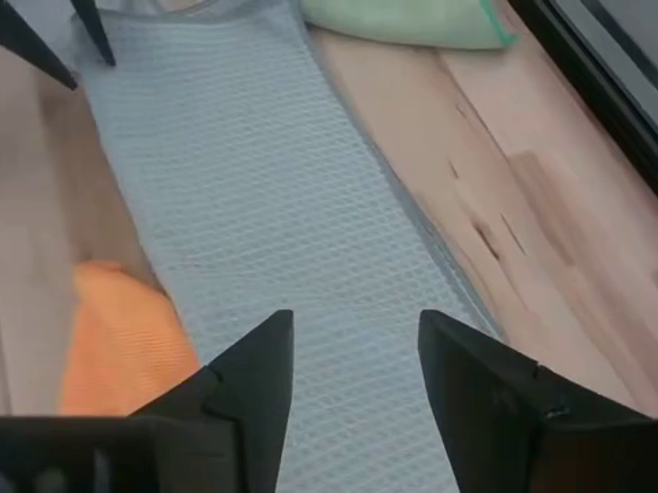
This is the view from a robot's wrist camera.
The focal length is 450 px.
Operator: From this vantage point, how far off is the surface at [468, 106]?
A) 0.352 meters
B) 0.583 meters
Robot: A
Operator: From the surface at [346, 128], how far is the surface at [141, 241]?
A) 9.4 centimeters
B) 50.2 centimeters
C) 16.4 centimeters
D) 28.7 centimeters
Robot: C
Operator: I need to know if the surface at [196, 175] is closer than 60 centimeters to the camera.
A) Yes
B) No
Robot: A
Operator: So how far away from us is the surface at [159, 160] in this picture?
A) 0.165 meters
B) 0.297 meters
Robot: B
